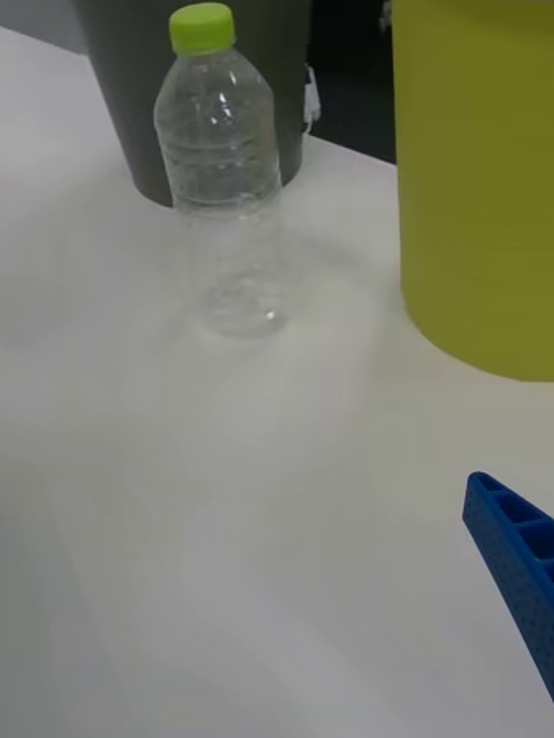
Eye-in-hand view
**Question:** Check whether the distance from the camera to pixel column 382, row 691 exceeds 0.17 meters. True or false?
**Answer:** true

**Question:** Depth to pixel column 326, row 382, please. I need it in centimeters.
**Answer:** approx. 40.5 centimeters

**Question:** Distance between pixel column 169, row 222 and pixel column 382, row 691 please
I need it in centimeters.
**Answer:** approx. 37.6 centimeters

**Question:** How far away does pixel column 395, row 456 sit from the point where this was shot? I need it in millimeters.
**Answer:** approx. 367 millimeters

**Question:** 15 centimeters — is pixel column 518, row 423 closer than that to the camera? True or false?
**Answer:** false

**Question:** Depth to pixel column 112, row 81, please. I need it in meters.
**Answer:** approx. 0.455 meters

